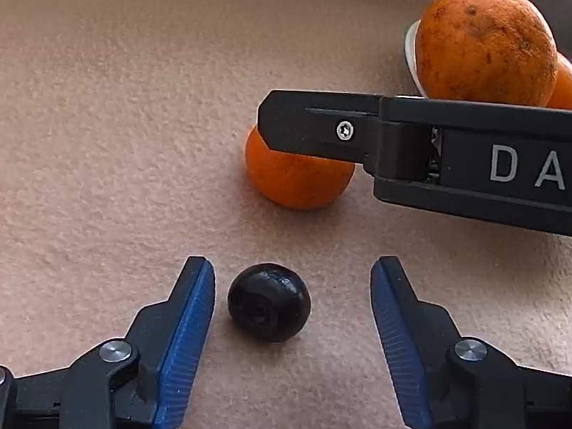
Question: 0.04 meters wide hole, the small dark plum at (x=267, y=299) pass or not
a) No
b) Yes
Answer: b

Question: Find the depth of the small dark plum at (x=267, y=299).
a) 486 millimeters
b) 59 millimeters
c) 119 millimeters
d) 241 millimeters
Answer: c

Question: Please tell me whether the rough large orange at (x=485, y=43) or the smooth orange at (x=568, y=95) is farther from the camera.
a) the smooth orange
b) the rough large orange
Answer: a

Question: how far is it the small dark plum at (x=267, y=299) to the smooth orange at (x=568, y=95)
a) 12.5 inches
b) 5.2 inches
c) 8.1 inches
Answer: c

